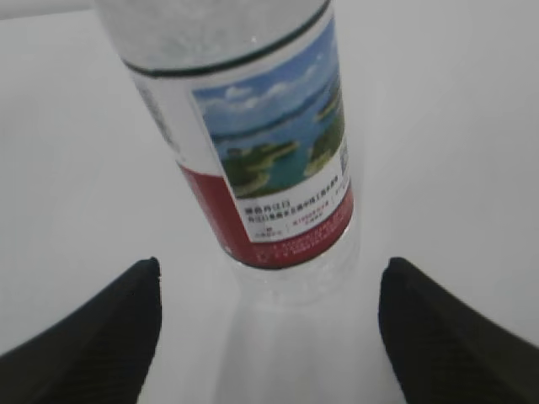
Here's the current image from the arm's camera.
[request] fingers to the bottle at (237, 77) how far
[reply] 6 cm
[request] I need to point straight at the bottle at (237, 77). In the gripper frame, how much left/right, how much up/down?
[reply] 1 cm left, 6 cm up
